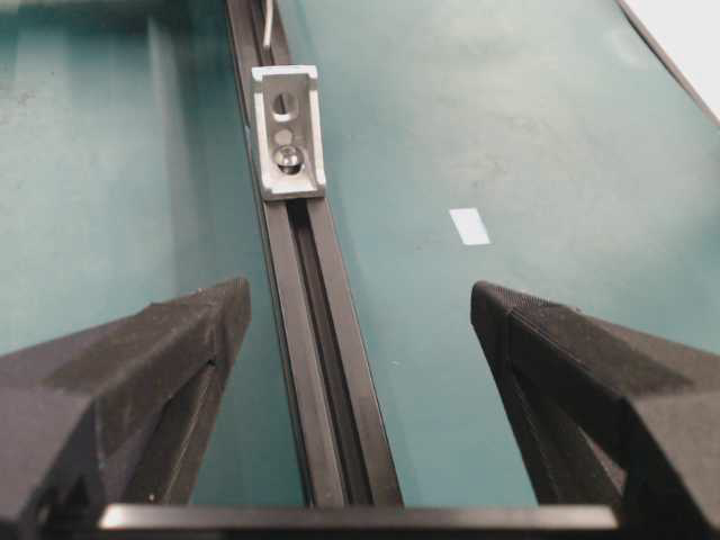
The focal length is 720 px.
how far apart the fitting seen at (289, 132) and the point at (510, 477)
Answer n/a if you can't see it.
11.8 centimeters
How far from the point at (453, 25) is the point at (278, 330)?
22.0 centimeters
